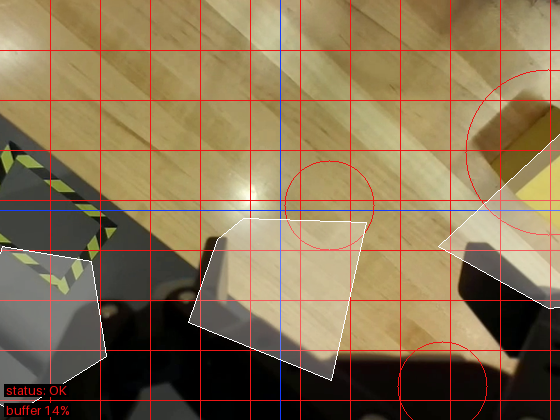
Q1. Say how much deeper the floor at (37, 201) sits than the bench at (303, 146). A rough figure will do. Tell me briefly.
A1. 1366 mm.

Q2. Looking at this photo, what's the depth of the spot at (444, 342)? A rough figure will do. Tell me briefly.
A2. Looks like 367 mm.

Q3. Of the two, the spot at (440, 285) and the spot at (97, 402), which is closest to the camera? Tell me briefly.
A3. Looks like the spot at (97, 402).

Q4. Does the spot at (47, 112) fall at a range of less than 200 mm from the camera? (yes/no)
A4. no

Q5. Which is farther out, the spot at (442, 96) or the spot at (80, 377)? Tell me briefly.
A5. The more distant is the spot at (442, 96).

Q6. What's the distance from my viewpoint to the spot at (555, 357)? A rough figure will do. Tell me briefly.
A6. It's about 89 mm away.

